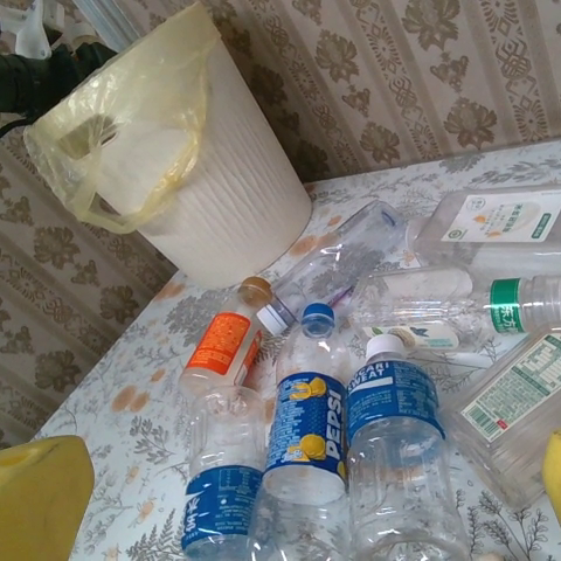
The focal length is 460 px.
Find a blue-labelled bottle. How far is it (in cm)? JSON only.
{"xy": [406, 519], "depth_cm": 23.5}
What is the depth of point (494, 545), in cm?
25.6
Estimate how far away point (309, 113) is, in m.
0.700
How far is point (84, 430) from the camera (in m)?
0.577
